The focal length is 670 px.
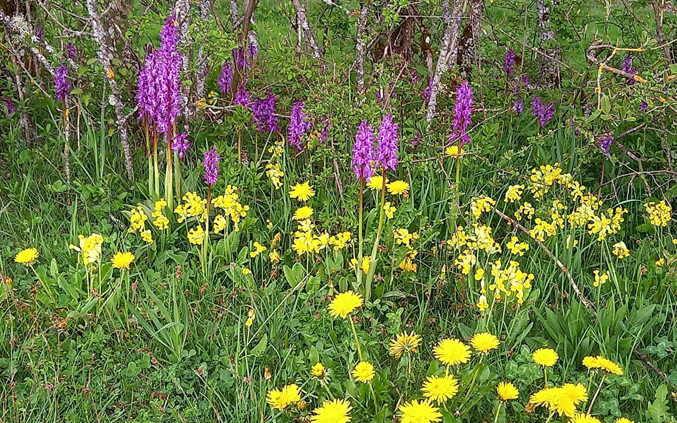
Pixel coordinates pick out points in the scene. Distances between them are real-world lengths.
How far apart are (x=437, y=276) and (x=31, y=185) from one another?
6.04 feet

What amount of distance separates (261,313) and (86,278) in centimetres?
61

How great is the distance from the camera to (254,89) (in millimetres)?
3158

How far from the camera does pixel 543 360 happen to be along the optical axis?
1651mm

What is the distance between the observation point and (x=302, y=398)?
1844 millimetres

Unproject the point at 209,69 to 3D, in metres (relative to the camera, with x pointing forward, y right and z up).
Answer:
(3.39, -0.65, 0.72)

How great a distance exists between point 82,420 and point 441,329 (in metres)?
1.12

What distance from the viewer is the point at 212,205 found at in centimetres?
259

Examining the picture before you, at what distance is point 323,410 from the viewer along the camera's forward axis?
1559mm

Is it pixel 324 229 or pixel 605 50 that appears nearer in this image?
pixel 324 229

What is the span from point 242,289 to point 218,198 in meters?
0.39

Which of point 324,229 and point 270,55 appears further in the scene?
point 270,55

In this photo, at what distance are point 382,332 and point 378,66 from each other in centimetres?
120

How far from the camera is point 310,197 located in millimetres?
2750

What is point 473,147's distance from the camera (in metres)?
2.78

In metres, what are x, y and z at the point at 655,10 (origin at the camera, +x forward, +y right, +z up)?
(2.86, 1.36, 0.87)

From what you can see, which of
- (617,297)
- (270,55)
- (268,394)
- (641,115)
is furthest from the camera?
(270,55)

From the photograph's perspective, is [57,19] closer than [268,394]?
No

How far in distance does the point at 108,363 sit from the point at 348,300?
2.59ft

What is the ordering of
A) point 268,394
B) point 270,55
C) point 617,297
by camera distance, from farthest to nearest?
1. point 270,55
2. point 617,297
3. point 268,394

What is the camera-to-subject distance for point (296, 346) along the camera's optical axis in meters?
2.10

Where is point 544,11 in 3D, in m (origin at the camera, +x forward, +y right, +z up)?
(3.55, 1.10, 1.06)

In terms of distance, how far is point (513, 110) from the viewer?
11.0 feet
